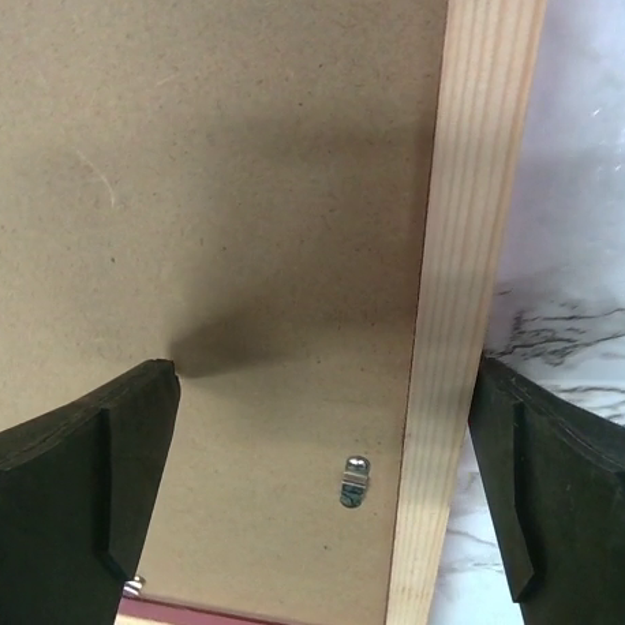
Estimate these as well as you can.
Which side would I find the small metal clip at pixel (356, 474) on relative to my fingers, left or right?
=> Right, judging by the image.
